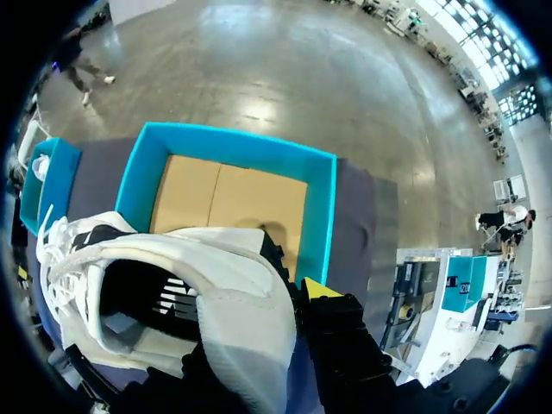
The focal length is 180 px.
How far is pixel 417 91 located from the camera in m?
2.250

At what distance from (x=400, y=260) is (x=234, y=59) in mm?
2344

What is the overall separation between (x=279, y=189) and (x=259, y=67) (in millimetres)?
1755

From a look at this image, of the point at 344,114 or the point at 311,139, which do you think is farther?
the point at 344,114

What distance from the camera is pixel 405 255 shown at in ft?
3.131

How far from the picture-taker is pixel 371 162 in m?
1.561

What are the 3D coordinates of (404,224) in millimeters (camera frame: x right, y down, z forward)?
(1196, 129, 1585)

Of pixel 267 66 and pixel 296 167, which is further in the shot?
pixel 267 66

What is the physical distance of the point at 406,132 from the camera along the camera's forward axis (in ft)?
5.984

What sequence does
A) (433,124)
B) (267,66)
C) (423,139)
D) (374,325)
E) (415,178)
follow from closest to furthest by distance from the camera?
(374,325)
(267,66)
(415,178)
(423,139)
(433,124)

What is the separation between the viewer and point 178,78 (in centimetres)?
116.2

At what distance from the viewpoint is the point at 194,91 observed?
1.192m

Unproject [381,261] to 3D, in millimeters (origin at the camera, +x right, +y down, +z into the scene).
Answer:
(275, 147, 471)

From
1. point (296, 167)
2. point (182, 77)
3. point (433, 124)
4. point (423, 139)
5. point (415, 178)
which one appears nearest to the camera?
point (296, 167)

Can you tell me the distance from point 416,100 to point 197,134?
11.574ft

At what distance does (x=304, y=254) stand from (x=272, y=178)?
0.182 m

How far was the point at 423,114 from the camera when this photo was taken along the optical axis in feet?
6.906

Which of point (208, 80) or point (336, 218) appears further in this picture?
point (208, 80)

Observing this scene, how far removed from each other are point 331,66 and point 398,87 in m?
1.339

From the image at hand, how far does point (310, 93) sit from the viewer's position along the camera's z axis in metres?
1.499

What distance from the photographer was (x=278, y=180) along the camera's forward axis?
41.6cm

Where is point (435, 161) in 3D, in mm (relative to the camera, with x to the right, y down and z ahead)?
(2183, -744, 1948)

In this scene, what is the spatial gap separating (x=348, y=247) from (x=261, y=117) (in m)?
1.288
